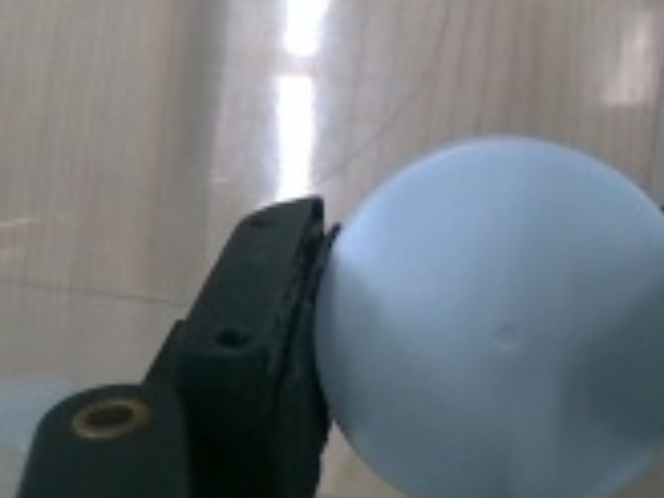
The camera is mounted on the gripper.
Which is more close to camera, the point at [289, 30] or the point at [491, 249]?

point at [491, 249]

Tell me which of the point at [6, 159] and the point at [253, 459] sits nearer to the lens.

point at [253, 459]

I'm checking: the point at [520, 216] further than 2 in from the camera? Write 1 for yes and 0 for no.

1

How far does the point at [155, 111] lie from the point of view of this shot? In inches, please. Round it. Number only.

7

Next, the distance between the point at [240, 313] and the point at [155, 111]. In inches, please. Round it. Number only.

5

What's the camera depth reading for the point at [240, 313]? In inches, please. Round it. Number only.

3

Based on this photo, what's the distance between the point at [6, 159] and the point at [520, 216]? In inches, please. Round it. Number only.

5

